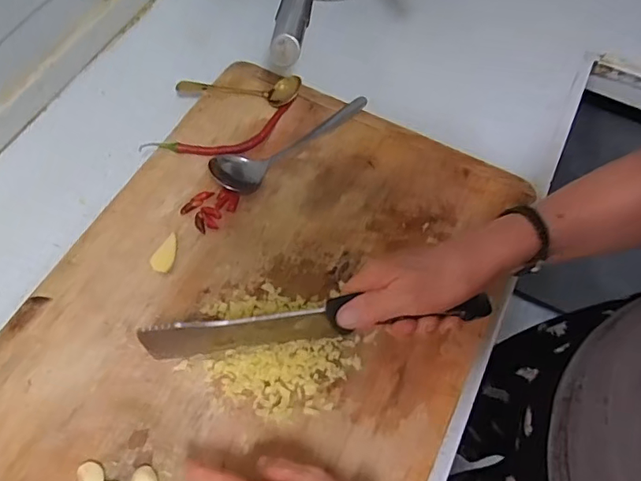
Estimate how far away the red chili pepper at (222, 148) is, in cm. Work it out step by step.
Opposite edges: (141, 149), (290, 106)
Physical size across the line of sight ≈ 17.3 cm
Apparent size = √((290 - 141)² + (149 - 106)²) = 155 px
Focal length ≈ 500 px
Depth = focal length × physical size / apparent size = 500 × 17.3 / 155 = 55.8 cm
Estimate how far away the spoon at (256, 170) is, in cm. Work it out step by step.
Opposite edges: (208, 169), (366, 104)
Physical size across the line of sight ≈ 19.1 cm
Apparent size = √((366 - 208)² + (169 - 104)²) = 171 px
Depth = focal length × physical size / apparent size = 500 × 19.1 / 171 = 55.8 cm
